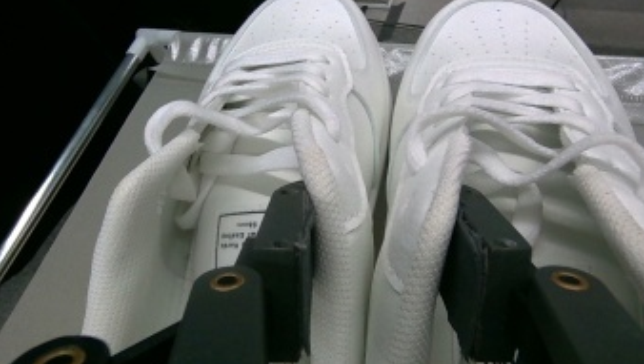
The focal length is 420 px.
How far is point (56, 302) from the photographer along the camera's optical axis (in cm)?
22.9

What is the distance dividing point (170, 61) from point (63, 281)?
0.531ft

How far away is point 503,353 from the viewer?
74 mm

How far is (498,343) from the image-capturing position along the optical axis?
74mm

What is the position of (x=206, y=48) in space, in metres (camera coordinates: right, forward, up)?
(-0.082, 0.303, 0.096)

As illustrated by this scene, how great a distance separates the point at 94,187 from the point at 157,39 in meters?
0.122

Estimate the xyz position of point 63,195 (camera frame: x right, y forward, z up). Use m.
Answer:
(-0.165, 0.271, -0.009)

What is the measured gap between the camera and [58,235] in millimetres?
251

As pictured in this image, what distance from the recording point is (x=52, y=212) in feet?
0.872

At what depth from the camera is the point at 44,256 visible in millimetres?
251

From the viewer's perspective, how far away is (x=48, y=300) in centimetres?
23.0

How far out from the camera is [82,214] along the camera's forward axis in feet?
0.846

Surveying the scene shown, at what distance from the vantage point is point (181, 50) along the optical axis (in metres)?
0.307

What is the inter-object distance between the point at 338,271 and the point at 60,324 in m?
0.199

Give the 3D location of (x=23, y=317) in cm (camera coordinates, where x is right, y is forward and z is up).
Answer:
(-15.9, 22.6, -7.3)
